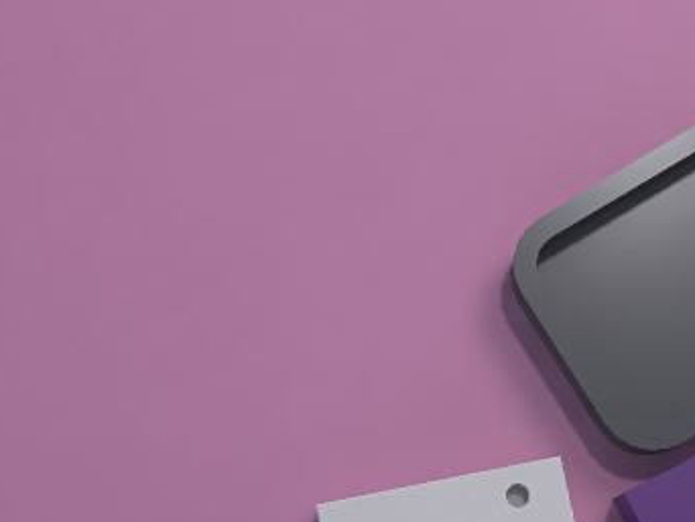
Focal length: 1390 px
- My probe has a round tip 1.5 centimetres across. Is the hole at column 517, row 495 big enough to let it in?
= No
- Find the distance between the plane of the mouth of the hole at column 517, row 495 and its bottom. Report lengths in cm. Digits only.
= 0.6
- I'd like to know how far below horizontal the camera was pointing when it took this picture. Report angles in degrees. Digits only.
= 76
